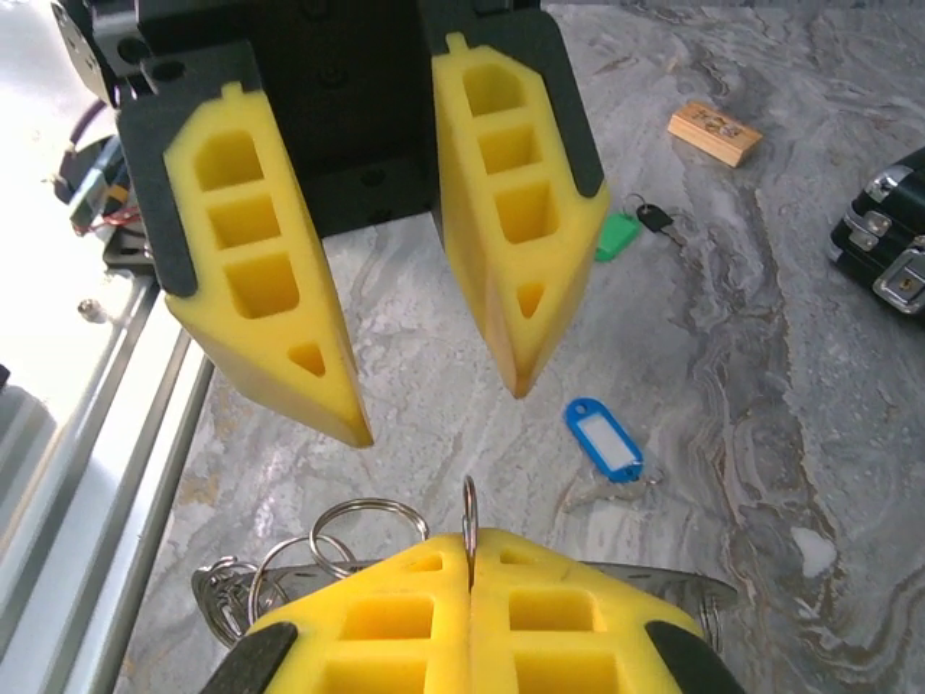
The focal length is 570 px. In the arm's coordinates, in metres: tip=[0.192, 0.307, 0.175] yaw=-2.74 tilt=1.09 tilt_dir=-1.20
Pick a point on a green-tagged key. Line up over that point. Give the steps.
Green-tagged key: pixel (619, 236)
Spot straight below the gripper: (451, 681)
Error right in the image ≈ 0.106 m
Error up in the image ≈ 0.242 m
Image right, in the arm's axes = (cos(yaw), sin(yaw)) = (cos(-2.74), sin(-2.74)) = (-0.920, -0.391)
Image up, in the arm's axes = (-sin(yaw), cos(yaw)) = (0.391, -0.920)
Move = error right × image right + error up × image up = 0.106 × (-0.920, -0.391) + 0.242 × (0.391, -0.920) = (-0.003, -0.264) m
New position = tip + move = (0.192, 0.307) + (-0.003, -0.264) = (0.189, 0.043) m
Distance to move = √((-0.003)² + (-0.264)²) = 0.264 m
Lined up already (within 0.02 m)? 0.264 ≥ 0.02, so no
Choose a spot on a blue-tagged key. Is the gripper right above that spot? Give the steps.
Blue-tagged key: pixel (603, 438)
Spot straight below the gripper: (451, 681)
Error right in the image ≈ 0.074 m
Error up in the image ≈ 0.102 m
Image right, in the arm's axes = (cos(yaw), sin(yaw)) = (cos(-2.74), sin(-2.74)) = (-0.920, -0.391)
Image up, in the arm's axes = (-sin(yaw), cos(yaw)) = (0.391, -0.920)
Move = error right × image right + error up × image up = 0.074 × (-0.920, -0.391) + 0.102 × (0.391, -0.920) = (-0.028, -0.123) m
New position = tip + move = (0.192, 0.307) + (-0.028, -0.123) = (0.164, 0.184) m
Distance to move = √((-0.028)² + (-0.123)²) = 0.126 m
Lined up (within 0.02 m)? 0.126 ≥ 0.02, so no
